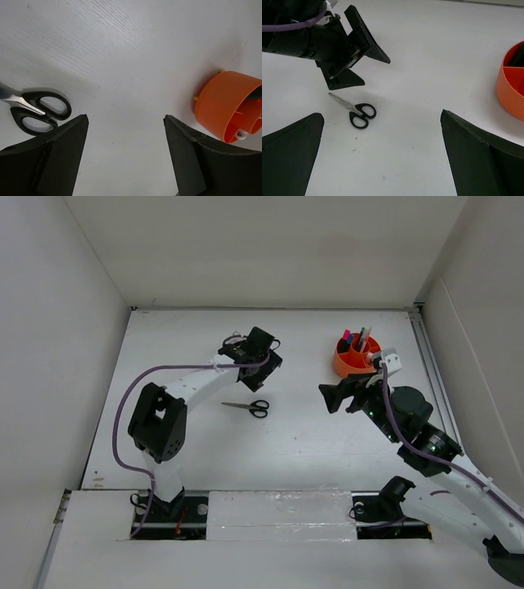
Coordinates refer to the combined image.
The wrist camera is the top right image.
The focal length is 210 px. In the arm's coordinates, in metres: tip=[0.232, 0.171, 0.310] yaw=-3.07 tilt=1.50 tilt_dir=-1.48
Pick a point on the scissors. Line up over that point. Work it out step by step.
Scissors: at (351, 109)
Going straight down, the gripper lands at: (426, 189)
Gap right in the picture ≈ -0.161 m
Gap up in the picture ≈ 0.186 m
Picture right, in the arm's axes = (cos(yaw), sin(yaw)) = (cos(-3.07), sin(-3.07)) = (-0.997, -0.072)
Picture up, in the arm's axes = (-sin(yaw), cos(yaw)) = (0.072, -0.997)
Move = gap right × picture right + gap up × picture up = -0.161 × (-0.997, -0.072) + 0.186 × (0.072, -0.997) = (0.174, -0.174) m
Goal = tip + move = (0.232, 0.171) + (0.174, -0.174) = (0.406, -0.003) m
Length of the move = √(0.174² + (-0.174)²) = 0.246 m
Already lined up (within 0.02 m)? 0.246 ≥ 0.02, so no
